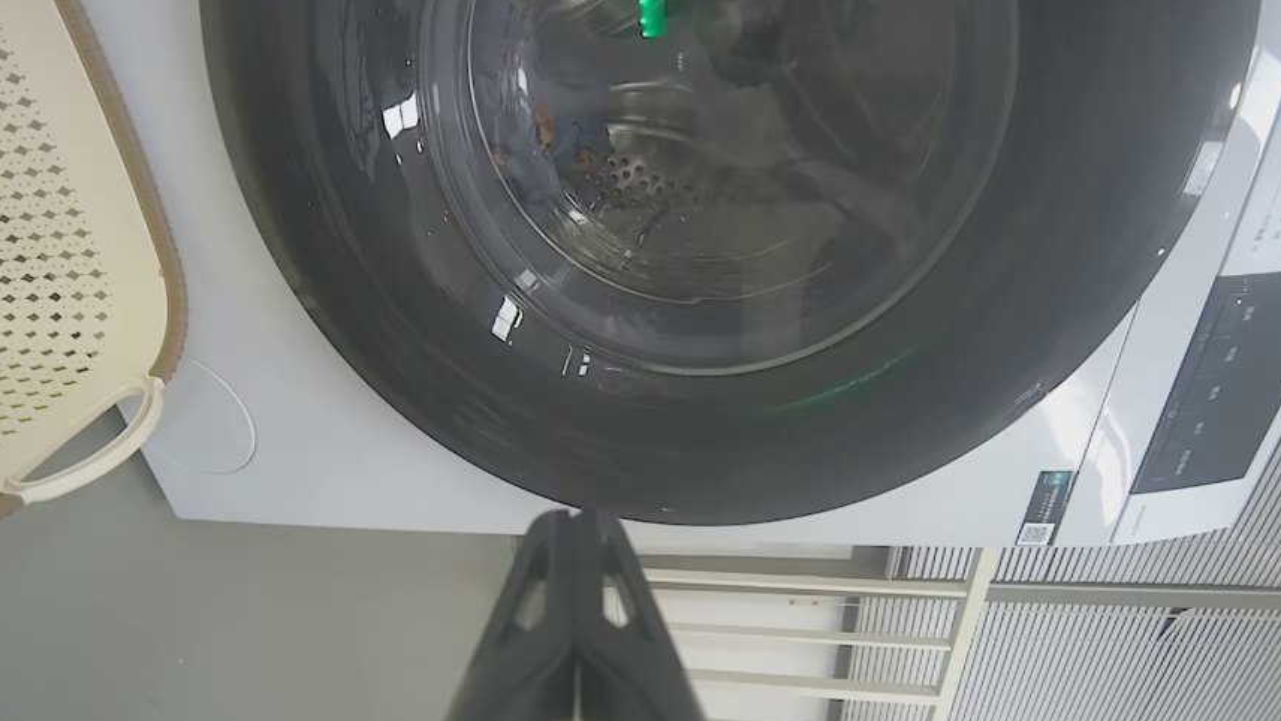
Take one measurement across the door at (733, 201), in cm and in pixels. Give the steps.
True size ~ 44.5 cm
Opposite edges: (247, 201), (1190, 201)
Size in pixels = 1190 - 247 = 943 px
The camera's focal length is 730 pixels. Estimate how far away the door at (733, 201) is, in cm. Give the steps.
Depth = focal length * true size / size in pixels = 730 * 44.5 / 943 = 34.4 cm
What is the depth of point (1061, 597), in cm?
115.3
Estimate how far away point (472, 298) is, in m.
0.41
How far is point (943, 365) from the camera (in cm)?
38.3
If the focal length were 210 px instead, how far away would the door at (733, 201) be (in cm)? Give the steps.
Depth = focal length * true size / size in pixels = 210 * 44.5 / 943 = 9.9 cm
